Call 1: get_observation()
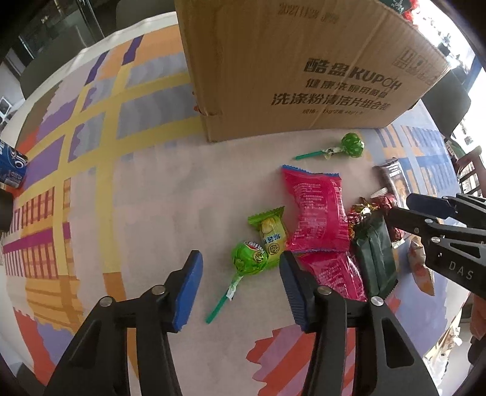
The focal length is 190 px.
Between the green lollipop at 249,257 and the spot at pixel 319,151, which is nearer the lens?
the green lollipop at 249,257
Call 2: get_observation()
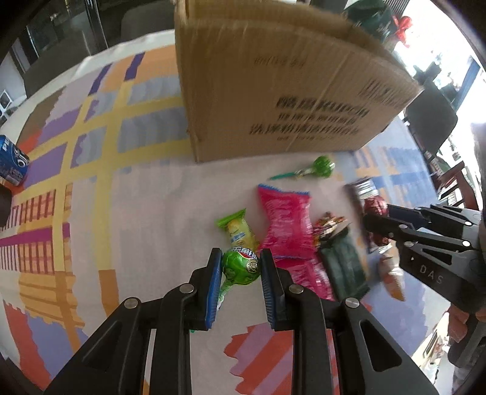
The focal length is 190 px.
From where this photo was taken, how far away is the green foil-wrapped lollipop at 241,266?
10.7 centimeters
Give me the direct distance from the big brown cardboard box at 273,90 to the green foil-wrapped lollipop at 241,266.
11.8 centimeters
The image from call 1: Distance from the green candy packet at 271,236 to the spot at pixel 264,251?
1.3 centimeters
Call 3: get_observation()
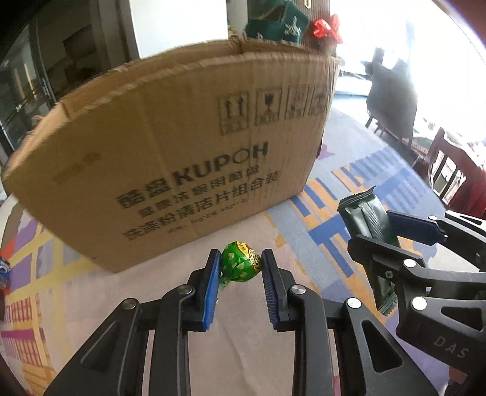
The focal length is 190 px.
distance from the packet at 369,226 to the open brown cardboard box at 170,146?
13.8 centimeters
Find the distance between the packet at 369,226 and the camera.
11.1 centimeters
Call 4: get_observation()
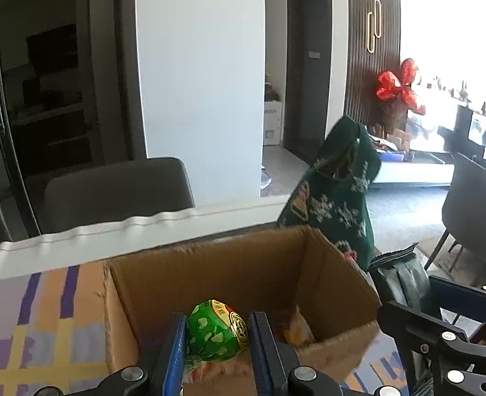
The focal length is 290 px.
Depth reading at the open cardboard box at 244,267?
31.7 centimeters
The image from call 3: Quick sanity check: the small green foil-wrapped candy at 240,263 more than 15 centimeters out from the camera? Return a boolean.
false
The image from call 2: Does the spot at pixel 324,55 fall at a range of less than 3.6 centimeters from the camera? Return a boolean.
false
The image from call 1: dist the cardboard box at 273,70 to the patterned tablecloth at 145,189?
14.1 centimeters
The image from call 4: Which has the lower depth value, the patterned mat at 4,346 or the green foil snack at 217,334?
the green foil snack
